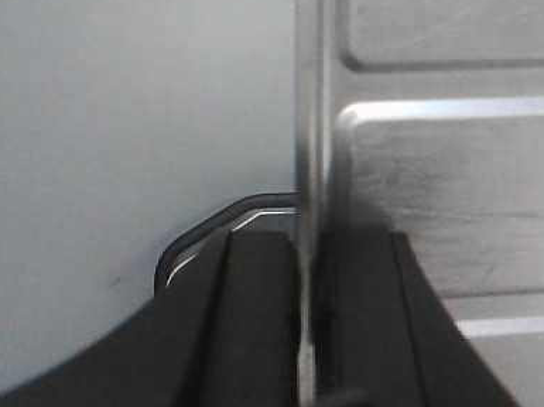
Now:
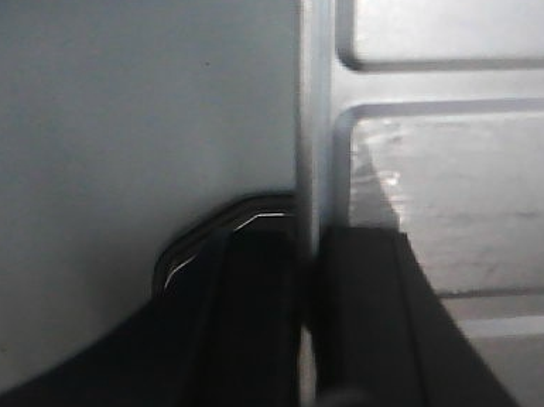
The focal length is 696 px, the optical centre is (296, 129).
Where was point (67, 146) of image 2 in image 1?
[68, 146]
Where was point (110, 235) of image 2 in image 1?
[111, 234]
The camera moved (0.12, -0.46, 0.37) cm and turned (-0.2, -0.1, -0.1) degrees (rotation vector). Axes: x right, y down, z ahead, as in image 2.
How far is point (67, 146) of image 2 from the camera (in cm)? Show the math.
Same point in image 1: (68, 146)
Lens distortion: small
With the camera's turn undone = (68, 146) rotated by (0.2, 0.1, 0.1) degrees = (69, 143)
Shift in y = 143 - 146 = -3 px, too small to triangulate
Depth by eye ≈ 92.5 cm
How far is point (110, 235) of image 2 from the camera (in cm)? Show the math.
Same point in image 1: (111, 234)
Lens distortion: small
With the camera's turn undone = (111, 234) rotated by (0.2, 0.1, 0.1) degrees = (112, 231)
Shift in y = 231 - 235 = -4 px, too small to triangulate
Depth by eye ≈ 93.8 cm
